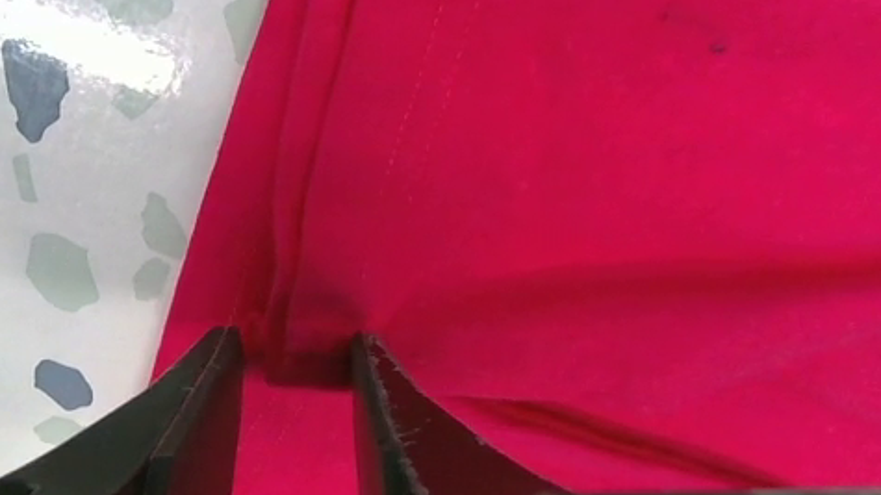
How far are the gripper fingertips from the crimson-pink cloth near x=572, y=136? 69 mm.
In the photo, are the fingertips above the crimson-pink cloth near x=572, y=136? No.
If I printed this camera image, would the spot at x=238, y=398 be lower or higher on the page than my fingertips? Lower.
